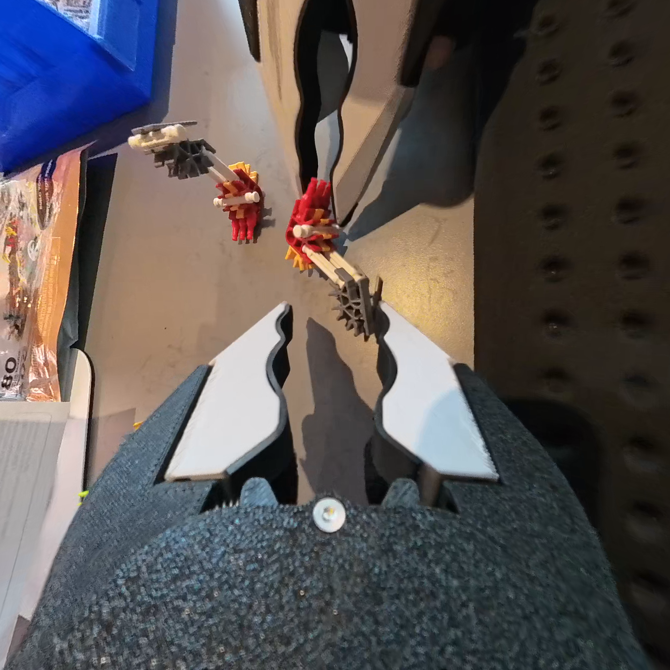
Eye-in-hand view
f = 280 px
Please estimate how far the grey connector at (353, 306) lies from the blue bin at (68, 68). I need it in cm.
29.2 cm

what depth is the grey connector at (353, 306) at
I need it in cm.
14.7 cm

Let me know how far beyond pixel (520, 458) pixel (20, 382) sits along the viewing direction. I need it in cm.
20.5 cm

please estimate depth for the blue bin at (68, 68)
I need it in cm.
21.4 cm

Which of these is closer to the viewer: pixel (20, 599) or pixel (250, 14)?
Pixel (250, 14)

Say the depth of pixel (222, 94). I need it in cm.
21.9 cm

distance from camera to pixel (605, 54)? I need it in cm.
11.2 cm

